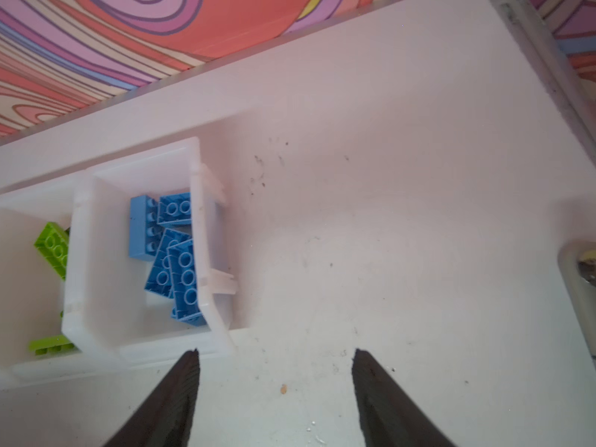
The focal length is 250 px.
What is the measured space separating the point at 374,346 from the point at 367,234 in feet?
0.32

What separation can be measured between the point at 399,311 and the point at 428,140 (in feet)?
0.55

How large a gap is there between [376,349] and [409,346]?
2.8cm

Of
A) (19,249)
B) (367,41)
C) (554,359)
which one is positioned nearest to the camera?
(554,359)

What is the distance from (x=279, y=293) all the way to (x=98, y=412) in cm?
22.2

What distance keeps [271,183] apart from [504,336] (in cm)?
24.8

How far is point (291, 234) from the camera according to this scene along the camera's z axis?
0.884 ft

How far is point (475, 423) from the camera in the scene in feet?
0.70

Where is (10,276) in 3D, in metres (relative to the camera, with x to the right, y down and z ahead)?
(-0.302, 0.052, 0.232)

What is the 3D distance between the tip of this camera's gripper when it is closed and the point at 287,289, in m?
0.16

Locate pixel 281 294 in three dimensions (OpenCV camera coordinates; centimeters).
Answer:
(-1.9, 6.8, 25.4)

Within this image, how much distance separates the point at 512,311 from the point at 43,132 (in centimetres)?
63.3

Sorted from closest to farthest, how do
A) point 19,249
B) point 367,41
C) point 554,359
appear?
point 554,359, point 19,249, point 367,41

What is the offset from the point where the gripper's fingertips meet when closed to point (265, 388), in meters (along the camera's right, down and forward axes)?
(-0.021, 0.095, 0.140)

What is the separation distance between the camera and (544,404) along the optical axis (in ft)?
0.70

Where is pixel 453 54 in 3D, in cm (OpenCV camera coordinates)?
(17.5, -18.0, 30.5)

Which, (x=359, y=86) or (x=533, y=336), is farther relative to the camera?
(x=359, y=86)

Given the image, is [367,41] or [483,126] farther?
[367,41]

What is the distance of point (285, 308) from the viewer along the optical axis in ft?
0.82

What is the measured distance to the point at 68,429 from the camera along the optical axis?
24.1 cm

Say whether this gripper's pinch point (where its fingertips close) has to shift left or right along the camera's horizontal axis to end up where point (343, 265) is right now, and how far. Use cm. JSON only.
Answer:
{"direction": "right", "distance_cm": 5.4}

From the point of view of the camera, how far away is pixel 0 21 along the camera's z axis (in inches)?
10.50

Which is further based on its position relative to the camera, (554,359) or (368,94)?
(368,94)

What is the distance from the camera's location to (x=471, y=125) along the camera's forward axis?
0.28 metres

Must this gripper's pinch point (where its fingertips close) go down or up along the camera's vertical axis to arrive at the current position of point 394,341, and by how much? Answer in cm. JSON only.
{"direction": "down", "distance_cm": 4.9}

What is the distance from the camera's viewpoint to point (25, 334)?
0.24m

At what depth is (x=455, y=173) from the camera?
268 millimetres
